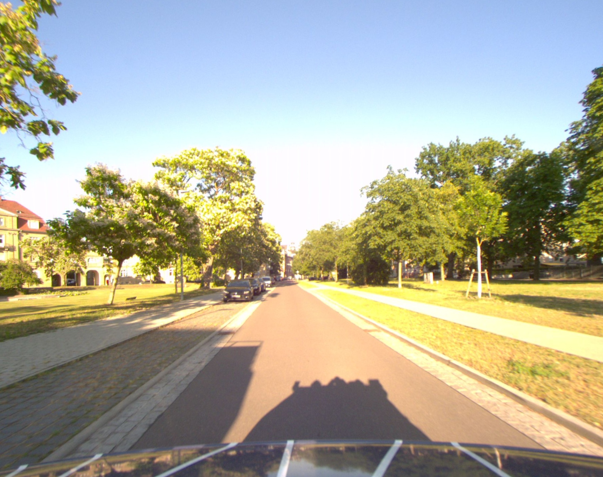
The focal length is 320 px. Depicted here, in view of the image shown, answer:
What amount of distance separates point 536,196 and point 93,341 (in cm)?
4998

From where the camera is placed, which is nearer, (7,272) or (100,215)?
(100,215)

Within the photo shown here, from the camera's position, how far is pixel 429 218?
2226 centimetres

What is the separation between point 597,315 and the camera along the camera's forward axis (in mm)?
9475

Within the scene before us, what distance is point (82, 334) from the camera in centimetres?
873

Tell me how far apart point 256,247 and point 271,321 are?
58330 millimetres

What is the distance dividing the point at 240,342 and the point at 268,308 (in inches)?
321

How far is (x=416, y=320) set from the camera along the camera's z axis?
10.4 meters

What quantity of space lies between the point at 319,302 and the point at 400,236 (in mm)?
8103

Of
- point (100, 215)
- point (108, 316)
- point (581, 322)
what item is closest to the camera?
point (581, 322)

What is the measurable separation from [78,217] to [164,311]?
5471 mm

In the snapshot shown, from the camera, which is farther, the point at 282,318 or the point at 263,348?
the point at 282,318

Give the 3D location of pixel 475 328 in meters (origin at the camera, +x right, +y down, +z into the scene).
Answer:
(4.65, 2.41, 8.45)

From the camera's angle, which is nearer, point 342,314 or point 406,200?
point 342,314

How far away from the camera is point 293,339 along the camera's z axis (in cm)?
816

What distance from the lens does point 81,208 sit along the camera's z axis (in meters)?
14.6

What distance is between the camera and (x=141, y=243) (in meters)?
12.5

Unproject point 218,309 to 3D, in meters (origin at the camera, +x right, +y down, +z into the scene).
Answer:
(-4.34, 3.70, 16.12)

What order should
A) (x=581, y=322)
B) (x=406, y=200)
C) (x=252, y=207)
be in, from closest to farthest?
(x=581, y=322), (x=406, y=200), (x=252, y=207)

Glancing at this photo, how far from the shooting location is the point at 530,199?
1535 inches

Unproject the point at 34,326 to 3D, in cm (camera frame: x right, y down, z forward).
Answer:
(-824, 269, 929)

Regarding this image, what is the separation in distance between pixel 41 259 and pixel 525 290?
274ft

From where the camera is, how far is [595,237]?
65.0 feet
